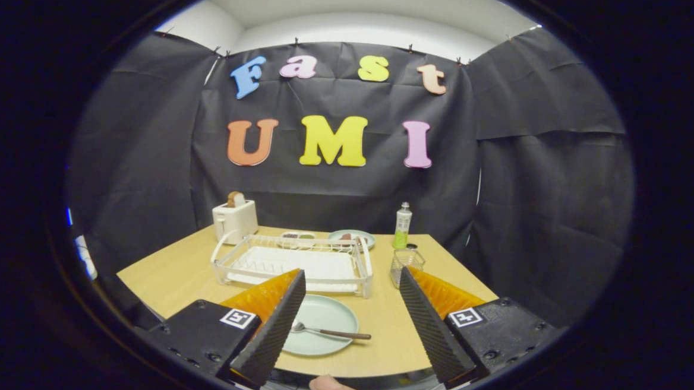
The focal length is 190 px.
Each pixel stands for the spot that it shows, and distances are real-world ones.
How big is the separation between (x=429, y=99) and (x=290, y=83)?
32.15 inches

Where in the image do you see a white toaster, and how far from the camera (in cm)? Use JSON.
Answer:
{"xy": [234, 220], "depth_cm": 62.0}

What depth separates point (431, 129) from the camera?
92.5cm

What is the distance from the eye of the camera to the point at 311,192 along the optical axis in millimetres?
968

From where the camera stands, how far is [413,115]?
0.930 meters

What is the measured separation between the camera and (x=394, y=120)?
0.934m

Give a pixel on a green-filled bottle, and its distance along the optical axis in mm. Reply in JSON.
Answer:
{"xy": [402, 225], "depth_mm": 716}

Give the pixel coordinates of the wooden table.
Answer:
(170, 274)

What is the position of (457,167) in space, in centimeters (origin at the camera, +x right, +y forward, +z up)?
(62.0, 94.4, 17.9)

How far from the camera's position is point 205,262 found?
18.41 inches

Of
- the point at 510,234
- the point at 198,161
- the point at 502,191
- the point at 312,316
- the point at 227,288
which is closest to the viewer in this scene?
the point at 312,316

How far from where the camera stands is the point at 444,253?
2.229 ft

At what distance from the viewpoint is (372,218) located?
995mm

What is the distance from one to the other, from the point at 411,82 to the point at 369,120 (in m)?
0.419

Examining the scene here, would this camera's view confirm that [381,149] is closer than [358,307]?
No

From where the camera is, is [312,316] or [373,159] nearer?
[312,316]

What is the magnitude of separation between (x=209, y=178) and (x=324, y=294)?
3.259 feet

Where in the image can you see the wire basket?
(406, 259)

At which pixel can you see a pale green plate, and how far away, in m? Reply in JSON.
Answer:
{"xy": [324, 319], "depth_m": 0.317}

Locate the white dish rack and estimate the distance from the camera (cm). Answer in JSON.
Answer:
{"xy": [292, 262], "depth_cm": 56.1}

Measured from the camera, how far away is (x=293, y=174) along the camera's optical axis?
3.132 feet

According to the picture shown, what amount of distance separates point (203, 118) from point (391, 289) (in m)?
1.398

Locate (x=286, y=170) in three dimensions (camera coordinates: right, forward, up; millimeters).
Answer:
(-315, 950, 144)
